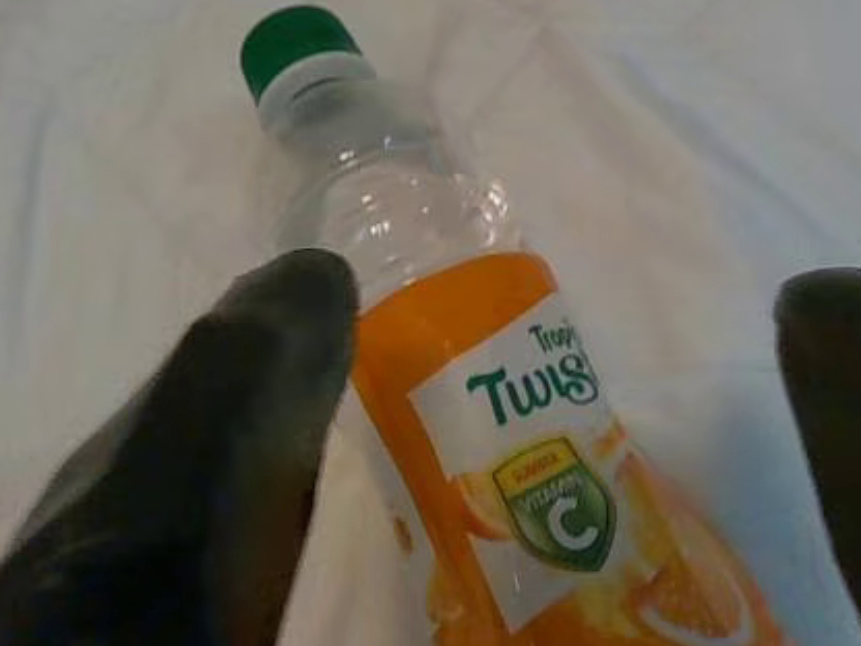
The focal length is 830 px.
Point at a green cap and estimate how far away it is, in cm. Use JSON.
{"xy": [288, 36], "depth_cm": 20.9}
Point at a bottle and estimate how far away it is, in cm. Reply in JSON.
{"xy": [572, 580], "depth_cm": 14.3}
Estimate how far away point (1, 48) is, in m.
0.302
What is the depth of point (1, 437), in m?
0.235
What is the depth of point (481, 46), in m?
0.261
